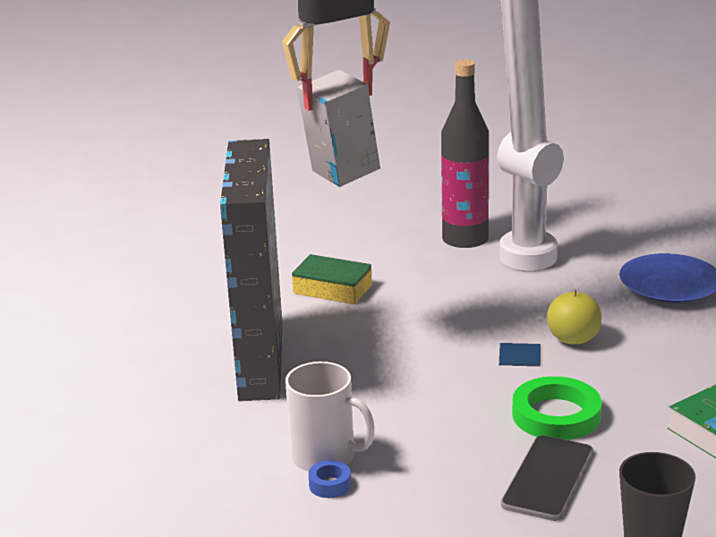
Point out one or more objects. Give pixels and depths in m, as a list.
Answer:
- sponge (332, 278): 2.099 m

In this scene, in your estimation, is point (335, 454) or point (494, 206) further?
point (494, 206)

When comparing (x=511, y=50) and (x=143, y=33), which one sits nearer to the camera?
(x=511, y=50)

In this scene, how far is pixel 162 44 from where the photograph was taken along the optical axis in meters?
3.240

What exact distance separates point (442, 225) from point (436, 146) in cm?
39.9

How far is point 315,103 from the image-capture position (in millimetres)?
1813

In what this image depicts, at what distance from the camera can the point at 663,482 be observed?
1555 millimetres

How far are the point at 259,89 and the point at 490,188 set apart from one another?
2.292ft

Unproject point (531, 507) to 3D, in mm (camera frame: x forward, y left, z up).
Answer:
(1634, -203, -281)

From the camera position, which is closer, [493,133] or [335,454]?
[335,454]

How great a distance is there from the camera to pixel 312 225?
235.2 cm

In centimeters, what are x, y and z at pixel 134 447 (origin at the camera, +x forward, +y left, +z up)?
(178.8, 28.7, -23.0)

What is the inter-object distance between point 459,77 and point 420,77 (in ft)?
2.741

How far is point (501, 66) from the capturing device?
3016 millimetres

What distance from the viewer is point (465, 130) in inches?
85.31

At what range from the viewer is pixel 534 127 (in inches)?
81.68

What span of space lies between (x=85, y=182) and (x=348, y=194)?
49.1cm

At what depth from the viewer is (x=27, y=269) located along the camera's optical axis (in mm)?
2244
